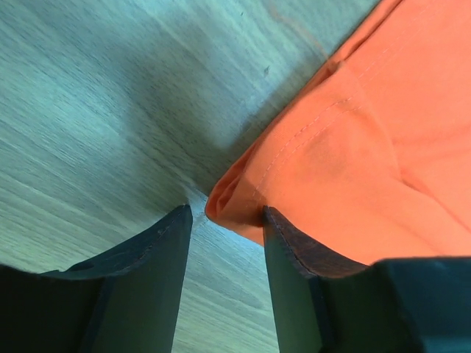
Q: Is the orange cloth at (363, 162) less than 20 cm from the gripper's fingertips? Answer in JSON.
A: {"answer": true}
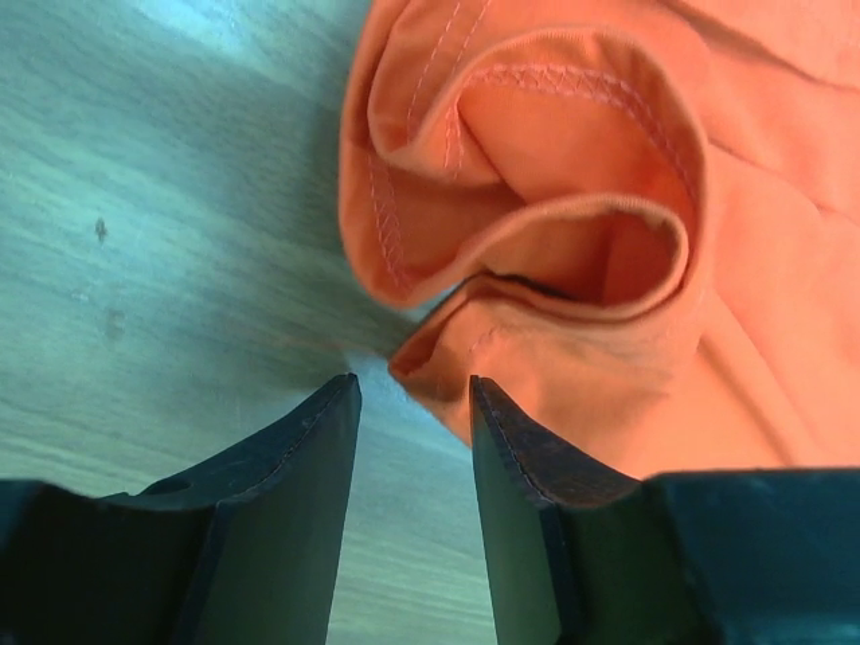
Q: Is the orange cloth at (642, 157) less than 20 cm from the gripper's fingertips? Answer in JSON.
A: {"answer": true}
